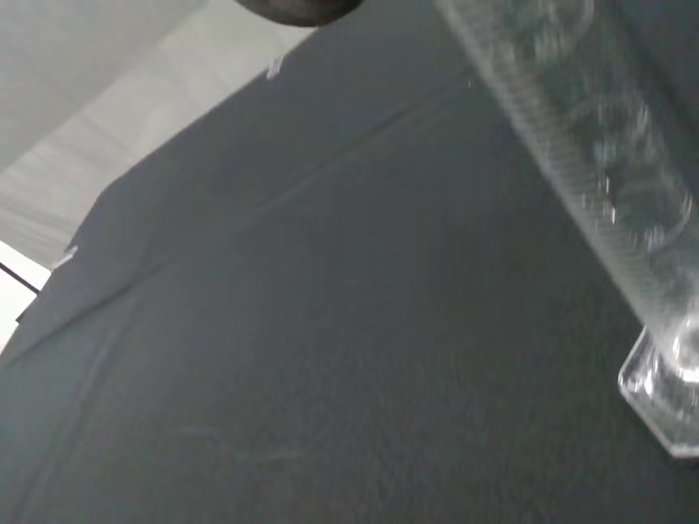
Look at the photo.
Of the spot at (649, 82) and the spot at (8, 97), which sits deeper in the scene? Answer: the spot at (8, 97)
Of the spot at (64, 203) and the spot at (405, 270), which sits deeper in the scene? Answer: the spot at (64, 203)
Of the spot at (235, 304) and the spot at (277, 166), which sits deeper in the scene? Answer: the spot at (277, 166)
